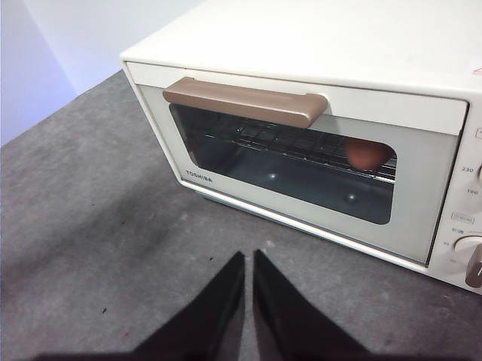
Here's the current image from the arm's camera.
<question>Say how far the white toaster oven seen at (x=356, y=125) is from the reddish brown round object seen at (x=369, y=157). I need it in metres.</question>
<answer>0.036</answer>
